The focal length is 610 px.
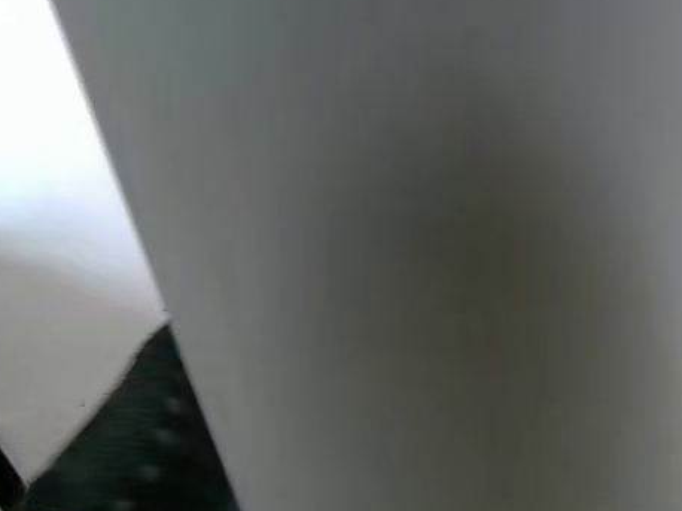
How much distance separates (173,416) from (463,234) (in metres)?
0.036

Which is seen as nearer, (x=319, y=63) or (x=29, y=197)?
(x=319, y=63)

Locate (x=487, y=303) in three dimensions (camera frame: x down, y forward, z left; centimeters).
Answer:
(0.4, 4.5, -1.1)

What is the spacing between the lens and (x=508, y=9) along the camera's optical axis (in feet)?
0.123

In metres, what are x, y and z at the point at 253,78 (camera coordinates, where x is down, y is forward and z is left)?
(-0.012, 0.042, 0.006)

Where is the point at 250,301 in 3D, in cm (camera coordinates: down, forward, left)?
(0.4, 5.1, 0.7)

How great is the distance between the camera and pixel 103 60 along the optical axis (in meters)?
0.047

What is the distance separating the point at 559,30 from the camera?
3.8cm

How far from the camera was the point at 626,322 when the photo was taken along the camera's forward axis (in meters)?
0.046

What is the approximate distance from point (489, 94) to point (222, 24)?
1.8 centimetres

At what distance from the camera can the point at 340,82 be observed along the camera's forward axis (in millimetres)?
41

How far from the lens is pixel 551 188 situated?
0.042m

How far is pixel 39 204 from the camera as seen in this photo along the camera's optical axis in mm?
757

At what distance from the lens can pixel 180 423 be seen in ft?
0.202

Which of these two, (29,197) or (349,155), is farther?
(29,197)

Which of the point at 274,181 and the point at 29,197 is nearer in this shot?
the point at 274,181

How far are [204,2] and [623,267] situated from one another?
1.39 inches

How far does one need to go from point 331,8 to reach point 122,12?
0.051ft

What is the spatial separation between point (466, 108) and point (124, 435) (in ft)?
0.148

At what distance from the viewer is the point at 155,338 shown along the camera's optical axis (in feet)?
0.236
